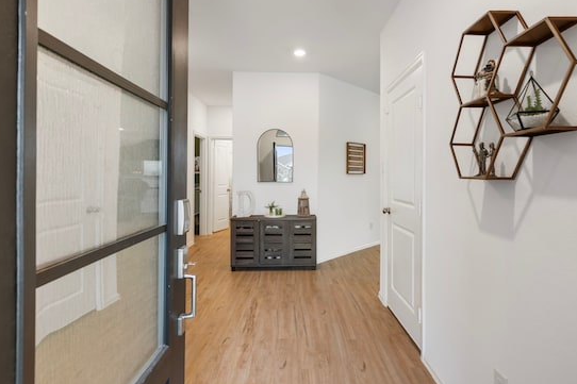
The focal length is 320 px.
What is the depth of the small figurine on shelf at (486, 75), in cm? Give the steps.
Opposite edges: (489, 59), (492, 94)
Physical size ≈ 14.8 cm
Size in the image = √((492 − 489)² + (94 − 59)²) = 35 px
Depth = focal length × physical size / size in the image = 320 × 14.8 / 35 = 135.3 cm
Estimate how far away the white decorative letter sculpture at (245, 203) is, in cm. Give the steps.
Opposite edges: (244, 190), (244, 216)
Physical size ≈ 35.5 cm
Size in the image = 216 − 190 = 26 px
Depth = focal length × physical size / size in the image = 320 × 35.5 / 26 = 436.9 cm
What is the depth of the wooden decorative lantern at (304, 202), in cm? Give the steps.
Opposite edges: (302, 189), (304, 215)
Physical size ≈ 34.2 cm
Size in the image = √((304 − 302)² + (215 − 189)²) = 26 px
Depth = focal length × physical size / size in the image = 320 × 34.2 / 26 = 420.9 cm
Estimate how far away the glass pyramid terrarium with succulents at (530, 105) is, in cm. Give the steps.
Opposite edges: (539, 83), (514, 131)
Physical size ≈ 18.0 cm
Size in the image = √((539 − 514)² + (131 − 83)²) = 54 px
Depth = focal length × physical size / size in the image = 320 × 18.0 / 54 = 106.7 cm
